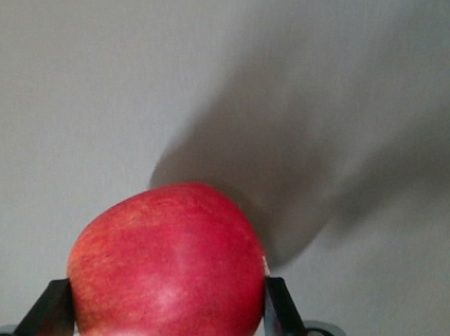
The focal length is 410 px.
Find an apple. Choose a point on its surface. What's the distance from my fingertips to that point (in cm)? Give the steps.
Where the fingertips would meet: at (168, 293), depth ≈ 16.4 cm
Apple: at (167, 266), depth ≈ 13.3 cm
Ahead = object depth − fingertip depth = 13.3 − 16.4 = -3.1 cm
Right of the fingertips ≈ 0.2 cm
Down from the fingertips ≈ -2.0 cm
Distance = √(ahead² + right² + down²) = √((-3.1)² + 0.2² + (-2.0)²) = 3.7 cm
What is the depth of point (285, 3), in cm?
14.8
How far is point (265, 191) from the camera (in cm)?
17.3
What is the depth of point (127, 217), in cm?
14.6
